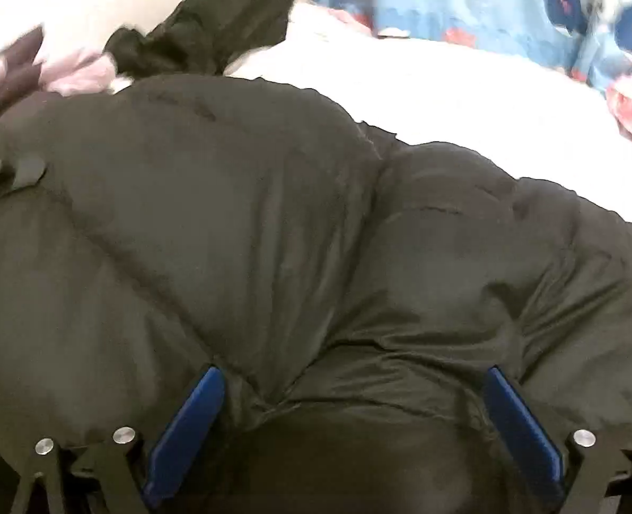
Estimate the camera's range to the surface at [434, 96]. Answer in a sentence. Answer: I'd say 57.7 cm.
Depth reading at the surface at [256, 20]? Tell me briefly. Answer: About 63.2 cm.
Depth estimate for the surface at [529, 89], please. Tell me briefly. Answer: Maybe 56.5 cm.
